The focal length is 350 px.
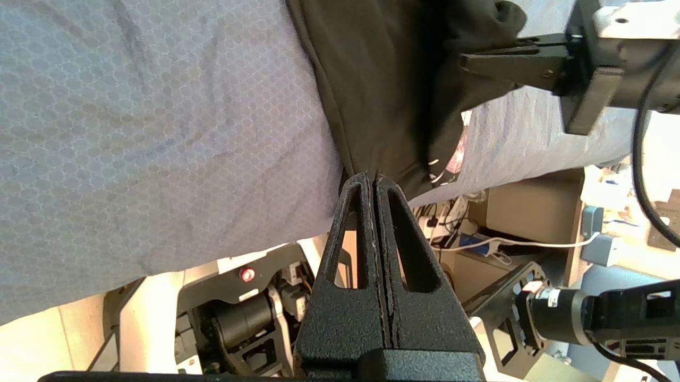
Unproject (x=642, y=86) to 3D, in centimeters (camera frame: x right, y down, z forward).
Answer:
(21.0, -7.5, 23.8)

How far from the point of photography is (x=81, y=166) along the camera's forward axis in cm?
20.5

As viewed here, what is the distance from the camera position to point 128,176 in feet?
0.738

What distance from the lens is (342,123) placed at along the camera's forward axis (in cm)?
32.0

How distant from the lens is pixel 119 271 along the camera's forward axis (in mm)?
258

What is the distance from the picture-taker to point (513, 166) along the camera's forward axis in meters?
0.614

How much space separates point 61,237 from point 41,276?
3.2 centimetres

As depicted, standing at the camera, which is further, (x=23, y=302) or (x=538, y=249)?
(x=538, y=249)

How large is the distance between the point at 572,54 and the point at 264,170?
0.250 metres

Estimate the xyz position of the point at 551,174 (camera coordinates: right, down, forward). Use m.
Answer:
(0.718, -0.072, 1.167)

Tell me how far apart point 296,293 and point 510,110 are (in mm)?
601

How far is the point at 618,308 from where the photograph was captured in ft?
1.495

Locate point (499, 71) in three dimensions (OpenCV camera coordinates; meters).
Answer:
(0.125, -0.097, 0.269)

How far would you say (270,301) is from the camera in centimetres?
77.6

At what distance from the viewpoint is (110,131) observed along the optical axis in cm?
21.1

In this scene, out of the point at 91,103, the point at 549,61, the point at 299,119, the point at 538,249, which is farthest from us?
the point at 538,249

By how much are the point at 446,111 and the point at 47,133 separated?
0.323 meters

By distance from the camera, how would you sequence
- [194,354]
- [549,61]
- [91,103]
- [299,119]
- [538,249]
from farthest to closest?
[538,249] > [194,354] > [299,119] > [549,61] > [91,103]

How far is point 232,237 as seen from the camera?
311 millimetres

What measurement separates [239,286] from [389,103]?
48.1 centimetres

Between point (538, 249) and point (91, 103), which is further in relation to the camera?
point (538, 249)

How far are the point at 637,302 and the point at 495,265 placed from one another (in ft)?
3.063

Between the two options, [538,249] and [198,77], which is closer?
[198,77]
